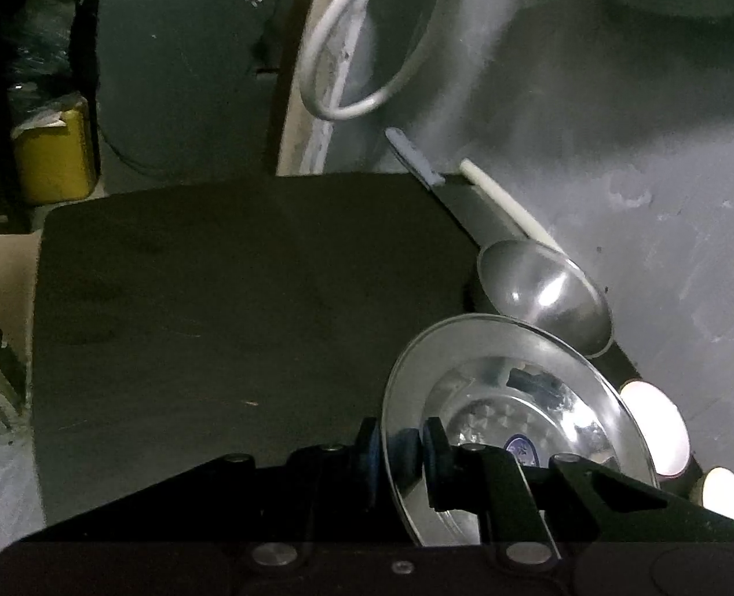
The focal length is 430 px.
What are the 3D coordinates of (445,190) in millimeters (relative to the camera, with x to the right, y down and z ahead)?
(85, -120, 464)

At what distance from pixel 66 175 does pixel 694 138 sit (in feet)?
5.513

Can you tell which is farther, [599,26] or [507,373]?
[599,26]

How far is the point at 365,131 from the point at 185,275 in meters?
0.478

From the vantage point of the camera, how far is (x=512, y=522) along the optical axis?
6.7 centimetres

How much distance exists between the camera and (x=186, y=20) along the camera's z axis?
27.71 inches

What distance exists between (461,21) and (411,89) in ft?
0.474

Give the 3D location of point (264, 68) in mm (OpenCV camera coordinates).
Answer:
(-240, -519, 867)

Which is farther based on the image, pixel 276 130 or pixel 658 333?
pixel 276 130

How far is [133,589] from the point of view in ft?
0.143

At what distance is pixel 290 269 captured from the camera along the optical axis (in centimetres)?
33.3

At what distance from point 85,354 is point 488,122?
0.489m

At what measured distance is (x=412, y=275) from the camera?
365 millimetres

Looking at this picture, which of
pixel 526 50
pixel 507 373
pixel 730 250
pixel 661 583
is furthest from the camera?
pixel 526 50

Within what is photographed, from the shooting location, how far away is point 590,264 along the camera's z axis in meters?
0.405

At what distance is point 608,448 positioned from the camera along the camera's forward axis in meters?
0.184

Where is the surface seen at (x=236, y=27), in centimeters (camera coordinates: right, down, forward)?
(-28.6, -57.3, 76.1)

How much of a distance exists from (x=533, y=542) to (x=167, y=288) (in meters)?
0.293

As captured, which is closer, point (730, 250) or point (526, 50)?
point (730, 250)

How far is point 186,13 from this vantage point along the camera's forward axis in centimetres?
69.2

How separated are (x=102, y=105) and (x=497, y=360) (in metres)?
0.979

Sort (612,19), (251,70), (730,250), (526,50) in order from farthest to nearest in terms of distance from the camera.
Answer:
(251,70), (526,50), (612,19), (730,250)

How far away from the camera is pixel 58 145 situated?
3.676 ft
